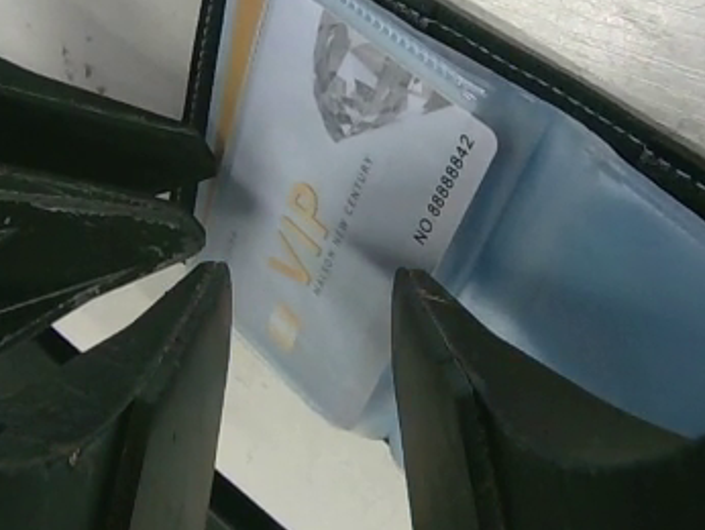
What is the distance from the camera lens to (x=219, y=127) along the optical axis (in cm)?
18.0

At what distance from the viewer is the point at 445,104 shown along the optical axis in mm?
136

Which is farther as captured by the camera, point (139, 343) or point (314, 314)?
point (314, 314)

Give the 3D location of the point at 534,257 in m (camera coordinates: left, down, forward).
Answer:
(-0.032, -0.002, 0.142)

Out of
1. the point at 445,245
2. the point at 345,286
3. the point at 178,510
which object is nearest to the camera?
the point at 178,510

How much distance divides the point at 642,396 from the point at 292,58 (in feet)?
0.296

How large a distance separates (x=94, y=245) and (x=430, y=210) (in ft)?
0.230

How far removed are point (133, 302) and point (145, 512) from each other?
19.1 cm

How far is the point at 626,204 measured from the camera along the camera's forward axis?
0.418ft

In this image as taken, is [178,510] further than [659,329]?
No

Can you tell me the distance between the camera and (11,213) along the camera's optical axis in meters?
0.154

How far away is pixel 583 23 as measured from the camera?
4.96 inches

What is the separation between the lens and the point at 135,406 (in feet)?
0.269

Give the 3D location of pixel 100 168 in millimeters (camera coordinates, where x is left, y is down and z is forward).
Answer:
(57, -22, 179)

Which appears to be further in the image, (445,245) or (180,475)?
(445,245)

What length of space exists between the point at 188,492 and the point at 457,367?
3.8cm

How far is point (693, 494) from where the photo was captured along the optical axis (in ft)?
0.133

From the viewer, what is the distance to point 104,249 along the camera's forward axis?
0.166 metres

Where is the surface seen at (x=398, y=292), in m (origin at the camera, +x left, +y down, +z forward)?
(-0.008, 0.004, 0.139)

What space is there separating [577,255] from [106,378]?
0.267 feet

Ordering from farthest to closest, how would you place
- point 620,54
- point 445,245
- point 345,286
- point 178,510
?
point 345,286
point 445,245
point 620,54
point 178,510

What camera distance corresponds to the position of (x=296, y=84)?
15.9 cm
